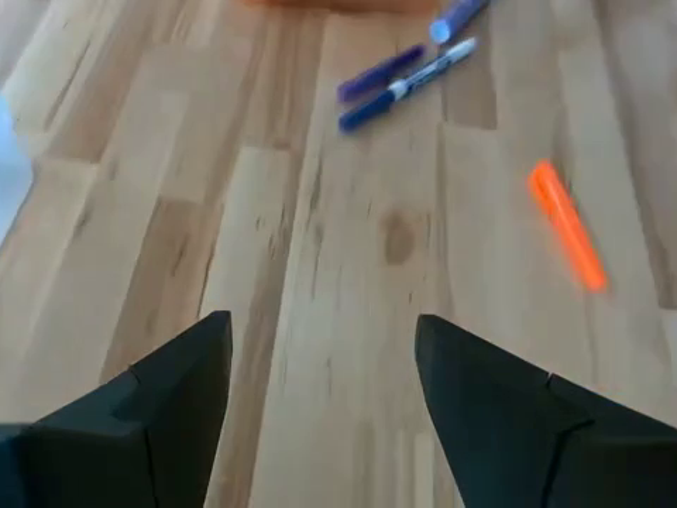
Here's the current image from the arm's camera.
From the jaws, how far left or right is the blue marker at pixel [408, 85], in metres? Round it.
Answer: right 0.07
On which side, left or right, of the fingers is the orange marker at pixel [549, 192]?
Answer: right
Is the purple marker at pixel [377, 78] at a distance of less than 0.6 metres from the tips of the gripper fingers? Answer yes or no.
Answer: yes
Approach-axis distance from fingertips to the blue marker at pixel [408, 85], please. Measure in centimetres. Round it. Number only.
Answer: 25
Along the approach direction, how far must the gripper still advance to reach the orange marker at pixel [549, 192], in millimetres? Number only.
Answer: 190
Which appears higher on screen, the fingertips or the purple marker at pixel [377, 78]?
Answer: the purple marker at pixel [377, 78]
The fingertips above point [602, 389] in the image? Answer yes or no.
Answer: yes
